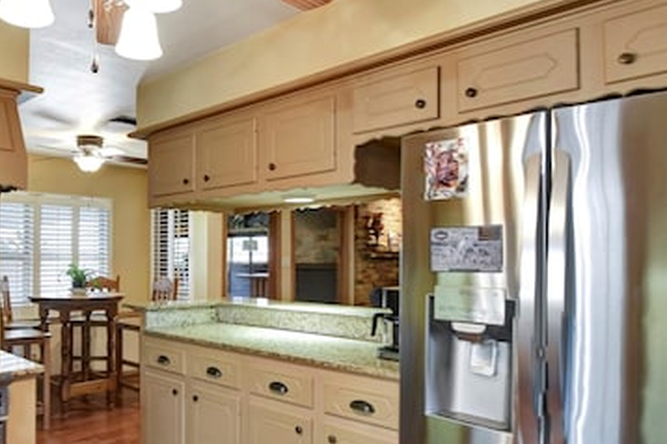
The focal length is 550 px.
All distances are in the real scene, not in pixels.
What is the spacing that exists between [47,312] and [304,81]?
10.4ft

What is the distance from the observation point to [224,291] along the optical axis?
5.49 m

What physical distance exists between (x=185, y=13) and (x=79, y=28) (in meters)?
0.57

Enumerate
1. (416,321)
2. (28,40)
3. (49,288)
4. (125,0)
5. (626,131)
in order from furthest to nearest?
(49,288) > (28,40) > (416,321) > (626,131) > (125,0)

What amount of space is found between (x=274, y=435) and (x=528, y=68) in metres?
1.76

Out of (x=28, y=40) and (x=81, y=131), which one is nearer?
(x=28, y=40)

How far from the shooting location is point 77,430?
3.95 metres

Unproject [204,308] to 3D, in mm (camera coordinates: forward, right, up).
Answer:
(3504, -856, -569)

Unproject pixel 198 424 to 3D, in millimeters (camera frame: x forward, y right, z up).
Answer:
(2781, -722, -1082)

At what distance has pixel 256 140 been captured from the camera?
9.29 ft

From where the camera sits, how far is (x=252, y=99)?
2833mm

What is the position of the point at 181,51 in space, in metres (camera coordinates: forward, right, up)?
(2.96, -0.82, 0.89)

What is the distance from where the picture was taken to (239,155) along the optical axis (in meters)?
2.89

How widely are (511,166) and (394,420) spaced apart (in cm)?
99

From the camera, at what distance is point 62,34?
2.72 meters

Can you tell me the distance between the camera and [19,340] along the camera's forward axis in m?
3.89

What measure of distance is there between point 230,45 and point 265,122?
1.53ft

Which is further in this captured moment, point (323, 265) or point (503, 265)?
point (323, 265)

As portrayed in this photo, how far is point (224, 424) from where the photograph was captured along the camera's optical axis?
8.72 ft

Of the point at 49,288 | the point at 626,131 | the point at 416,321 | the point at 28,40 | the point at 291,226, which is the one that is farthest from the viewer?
the point at 49,288

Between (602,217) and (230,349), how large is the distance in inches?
67.4

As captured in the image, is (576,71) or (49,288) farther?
(49,288)

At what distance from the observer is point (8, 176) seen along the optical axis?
7.26ft
